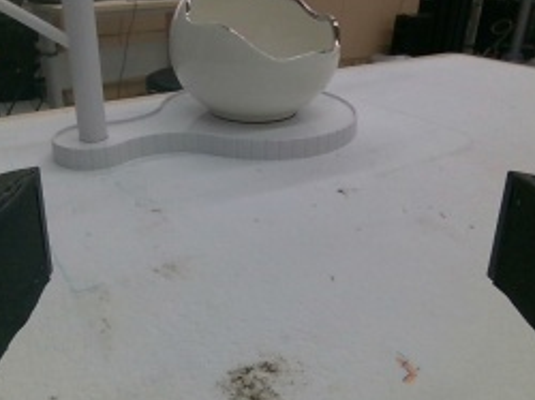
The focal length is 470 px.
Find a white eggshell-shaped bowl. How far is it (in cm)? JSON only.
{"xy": [240, 73], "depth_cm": 32.6}
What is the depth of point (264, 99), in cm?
34.0
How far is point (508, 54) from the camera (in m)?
3.270
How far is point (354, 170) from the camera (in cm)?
32.2
